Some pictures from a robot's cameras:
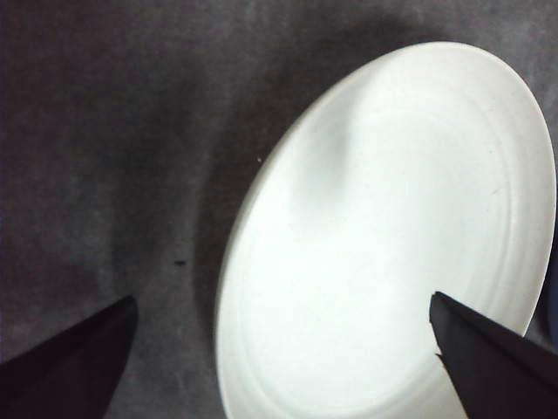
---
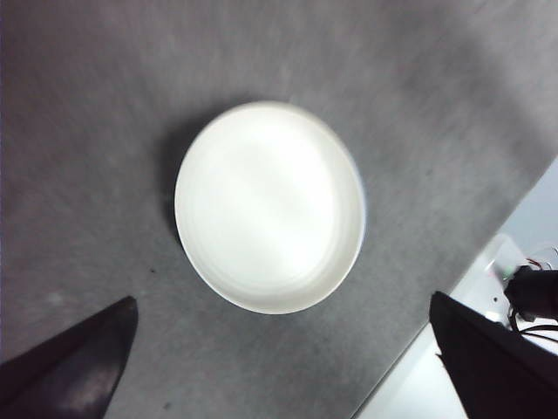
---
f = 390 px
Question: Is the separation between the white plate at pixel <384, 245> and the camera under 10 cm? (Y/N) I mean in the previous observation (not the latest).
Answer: N

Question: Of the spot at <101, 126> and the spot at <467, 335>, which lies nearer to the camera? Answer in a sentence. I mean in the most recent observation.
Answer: Of the spot at <467, 335> and the spot at <101, 126>, the one nearer the lens is the spot at <467, 335>.

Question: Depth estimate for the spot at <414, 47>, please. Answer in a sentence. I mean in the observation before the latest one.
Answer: As far as I can tell, the spot at <414, 47> is 14.3 cm from the camera.

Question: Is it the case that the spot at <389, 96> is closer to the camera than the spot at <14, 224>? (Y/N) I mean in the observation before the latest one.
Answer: N

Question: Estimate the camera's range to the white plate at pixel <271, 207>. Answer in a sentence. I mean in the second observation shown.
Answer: The depth of the white plate at pixel <271, 207> is 40.7 cm.

